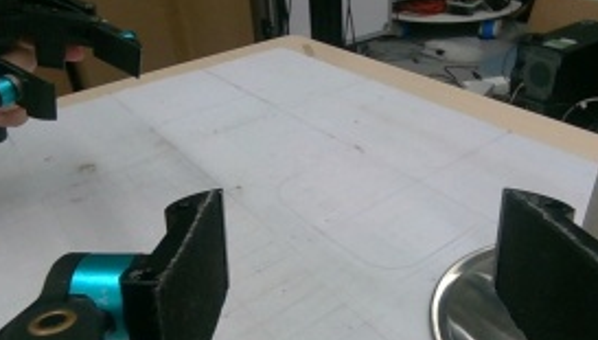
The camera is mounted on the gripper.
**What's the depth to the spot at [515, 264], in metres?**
Its depth is about 0.09 metres.

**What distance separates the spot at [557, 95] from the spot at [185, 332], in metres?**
Looks like 1.70 metres.

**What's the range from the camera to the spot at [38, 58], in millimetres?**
The camera is 337 millimetres from the spot at [38, 58].

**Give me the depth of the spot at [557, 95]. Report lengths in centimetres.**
That's 153 centimetres.

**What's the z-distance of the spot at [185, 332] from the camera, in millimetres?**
Close to 76 millimetres.

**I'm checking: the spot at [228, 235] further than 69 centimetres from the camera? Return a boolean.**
False

